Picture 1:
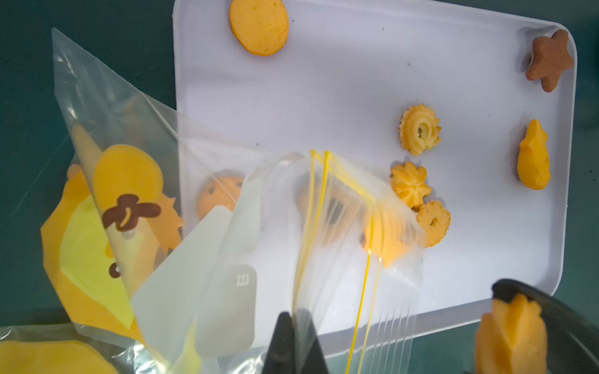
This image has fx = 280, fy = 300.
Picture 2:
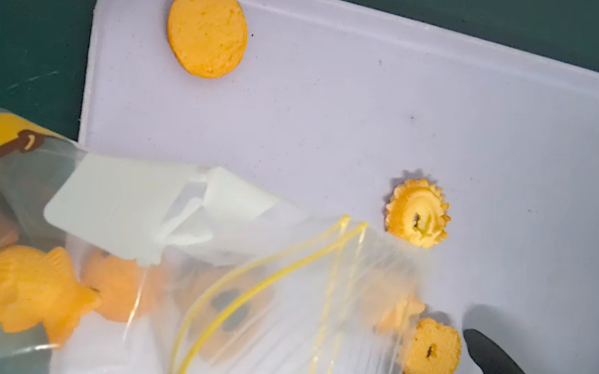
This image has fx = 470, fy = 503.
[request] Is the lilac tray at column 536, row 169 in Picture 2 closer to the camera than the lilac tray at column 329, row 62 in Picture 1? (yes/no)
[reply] No.
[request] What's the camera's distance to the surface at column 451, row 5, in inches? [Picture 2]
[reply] 12.3 in.
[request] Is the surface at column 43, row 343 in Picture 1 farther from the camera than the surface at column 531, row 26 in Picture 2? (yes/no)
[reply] No.
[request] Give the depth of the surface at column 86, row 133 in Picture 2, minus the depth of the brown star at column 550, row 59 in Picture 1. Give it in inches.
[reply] -2.0 in.
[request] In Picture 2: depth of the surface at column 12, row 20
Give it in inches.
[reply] 8.0 in.
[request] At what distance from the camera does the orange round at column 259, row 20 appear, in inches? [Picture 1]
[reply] 7.3 in.
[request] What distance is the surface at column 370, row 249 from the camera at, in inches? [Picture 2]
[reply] 11.3 in.
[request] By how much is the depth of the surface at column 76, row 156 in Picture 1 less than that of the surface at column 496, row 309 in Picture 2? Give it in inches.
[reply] 6.5 in.
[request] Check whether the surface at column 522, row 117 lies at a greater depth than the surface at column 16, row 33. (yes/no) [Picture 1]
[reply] Yes.
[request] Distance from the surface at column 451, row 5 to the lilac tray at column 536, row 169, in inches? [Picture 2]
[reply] 4.3 in.
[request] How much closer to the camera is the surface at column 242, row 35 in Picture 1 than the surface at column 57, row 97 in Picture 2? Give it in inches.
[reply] 1.1 in.
